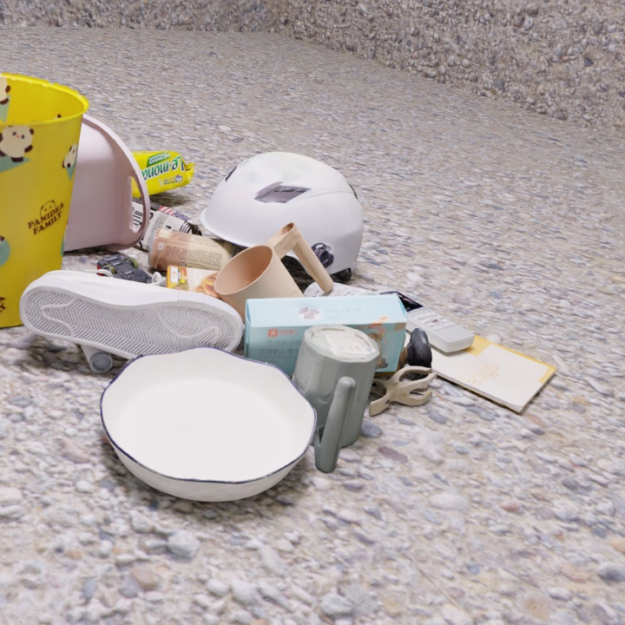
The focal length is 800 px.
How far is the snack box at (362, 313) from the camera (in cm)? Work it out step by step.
Edge pixels: (243, 337), (405, 333)
Real size ≈ 18.0 cm
Apparent size = √((405 − 243)² + (337 − 333)²) = 162 px
Depth = focal length × real size / apparent size = 800 × 18.0 / 162 = 88.9 cm
